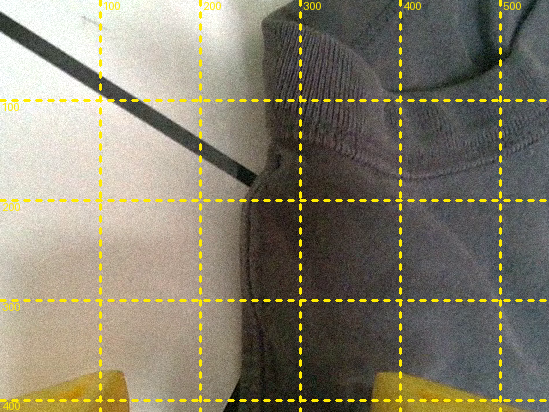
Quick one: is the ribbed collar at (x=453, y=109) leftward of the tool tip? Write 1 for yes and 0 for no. 0
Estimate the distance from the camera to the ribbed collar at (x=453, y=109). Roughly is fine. 5 inches
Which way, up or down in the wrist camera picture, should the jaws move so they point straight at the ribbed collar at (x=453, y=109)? up
